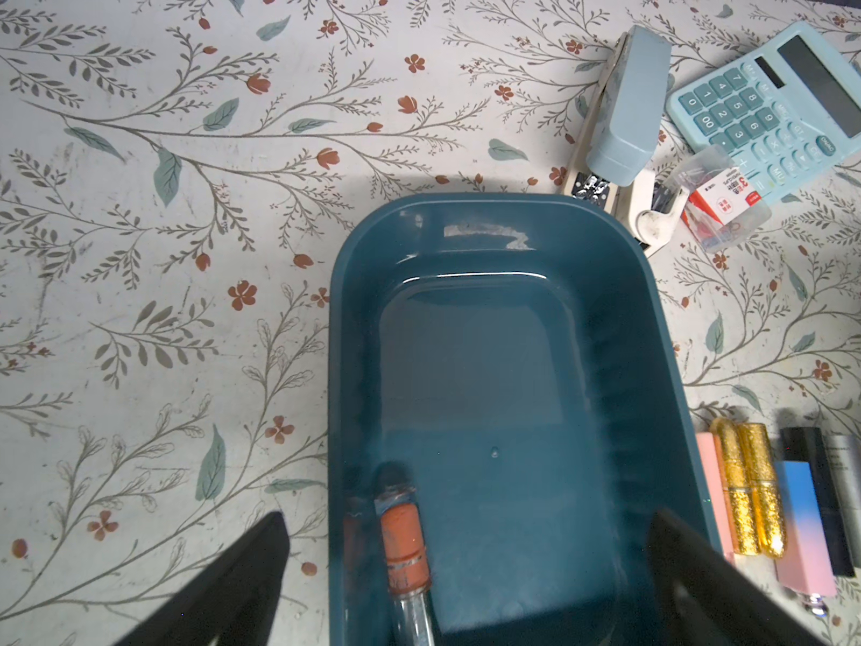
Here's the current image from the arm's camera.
the blue calculator left/right of gripper: right
approach-axis distance from the jaw tips to the blue calculator: 29.5 cm
Own-frame vertical fingertip shift toward the blue calculator: up
